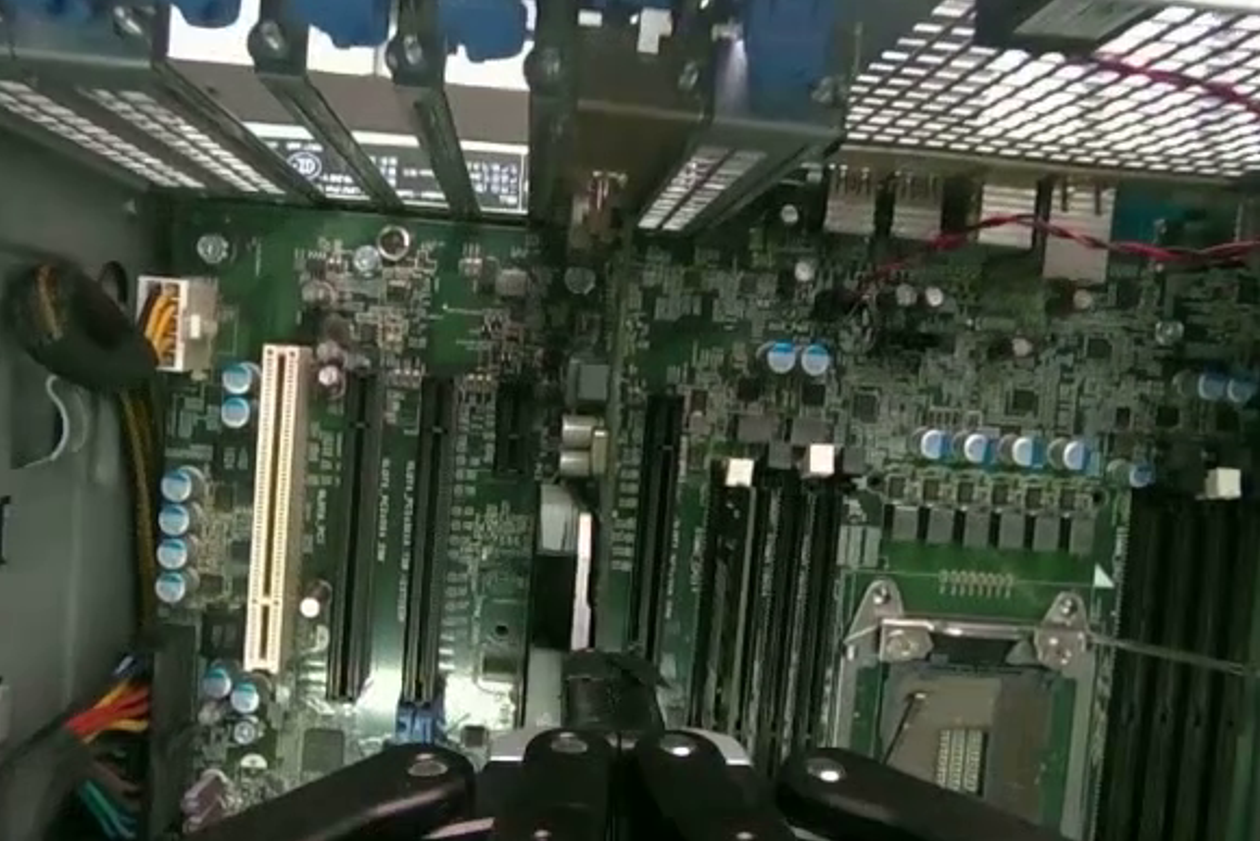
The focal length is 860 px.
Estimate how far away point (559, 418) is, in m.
0.237
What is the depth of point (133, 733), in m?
0.210
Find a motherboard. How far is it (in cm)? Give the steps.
Location: (826, 459)
Opposite edges: (164, 497), (1132, 507)
Span in the image = sqrt((1132 - 164)^2 + (507 - 497)^2) = 968 px
Real span ≈ 27.2 cm
Depth = focal length * real span / span in the image = 860 * 27.2 / 968 = 24.2 cm
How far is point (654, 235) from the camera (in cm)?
23.6
